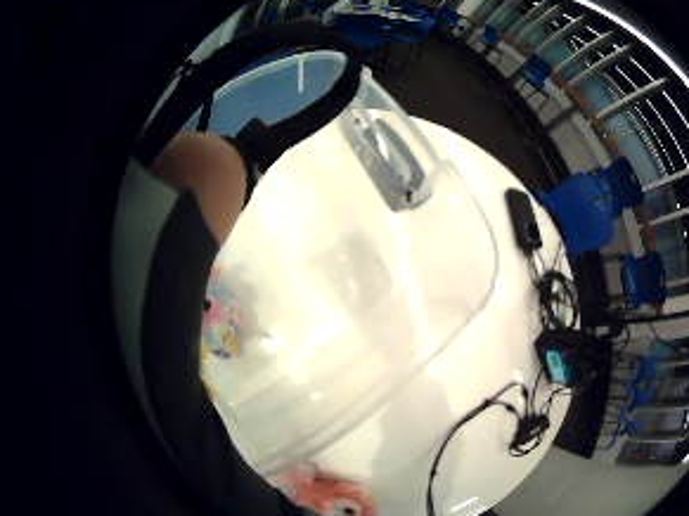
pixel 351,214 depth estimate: 207 mm
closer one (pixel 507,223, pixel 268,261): Pixel 268,261
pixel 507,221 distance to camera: 252 mm
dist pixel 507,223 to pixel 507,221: 6 mm
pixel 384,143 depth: 100 mm
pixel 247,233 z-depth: 205 mm
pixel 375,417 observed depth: 205 mm
